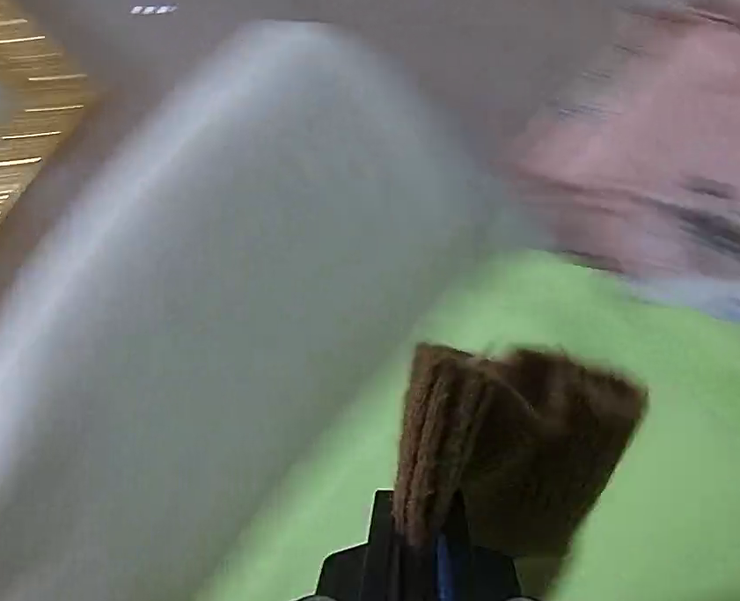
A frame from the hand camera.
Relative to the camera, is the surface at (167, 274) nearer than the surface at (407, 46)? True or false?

True

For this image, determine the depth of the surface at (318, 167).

0.473 meters

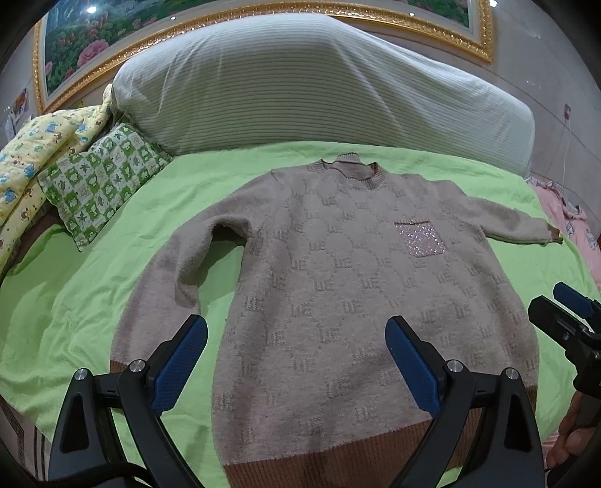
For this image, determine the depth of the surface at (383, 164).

0.494 meters

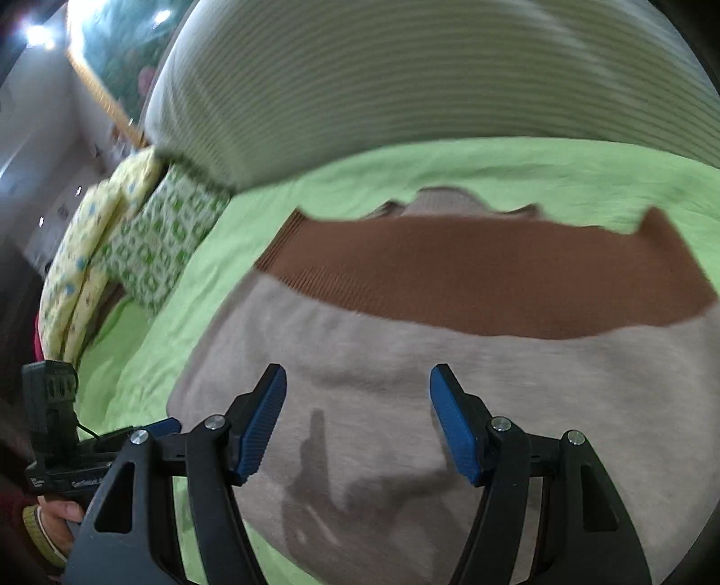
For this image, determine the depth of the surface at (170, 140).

0.402 meters

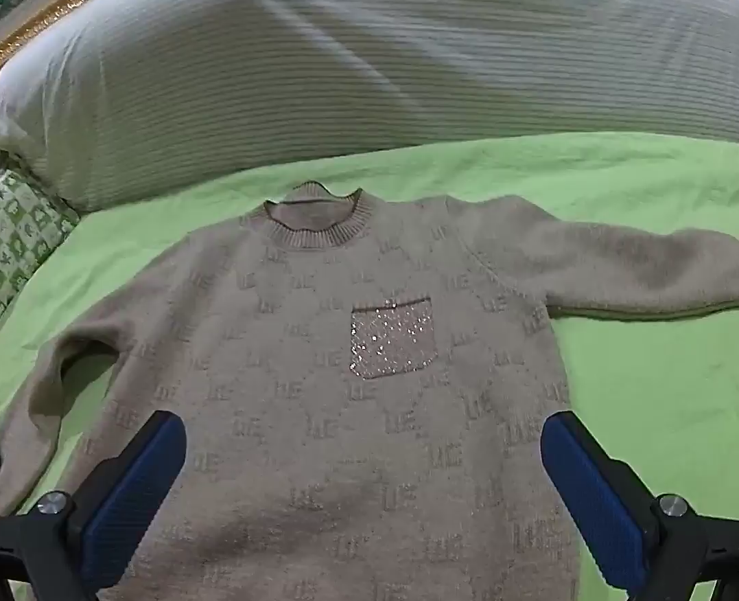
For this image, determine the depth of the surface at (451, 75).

0.503 meters

